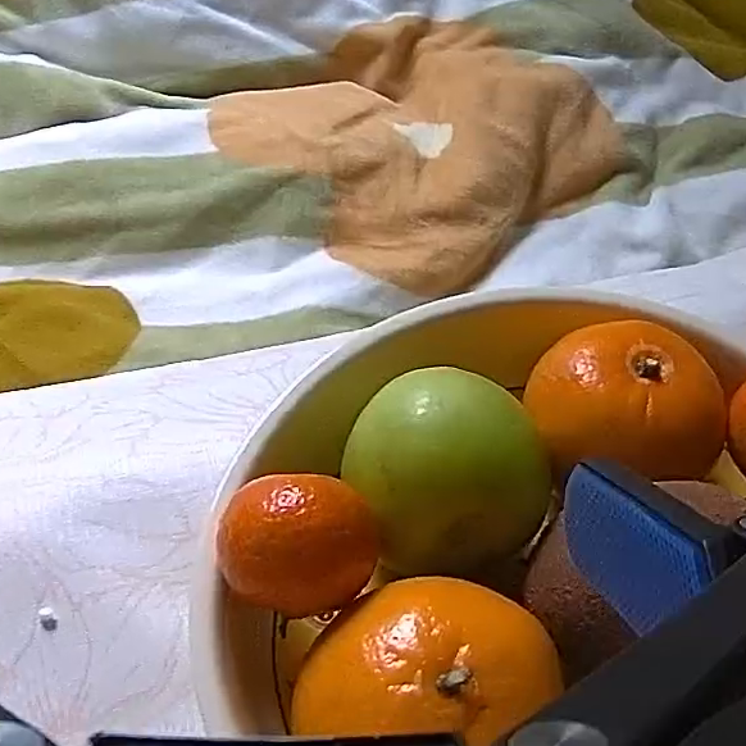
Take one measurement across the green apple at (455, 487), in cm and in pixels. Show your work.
Physical size ~ 5.1 cm
Edge pixels: (400, 377), (492, 559)
Size in the image = sqrt((492 - 400)**2 + (559 - 377)**2) = 204 px
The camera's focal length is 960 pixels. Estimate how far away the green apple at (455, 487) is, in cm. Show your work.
Distance = focal length * physical size / size in the image = 960 * 5.1 / 204 = 24.0 cm
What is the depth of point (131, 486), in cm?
27.4
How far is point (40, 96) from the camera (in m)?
0.670
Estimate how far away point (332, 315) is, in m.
0.540
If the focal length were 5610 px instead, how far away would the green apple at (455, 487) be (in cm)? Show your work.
Distance = focal length * physical size / size in the image = 5610 * 5.1 / 204 = 140.2 cm
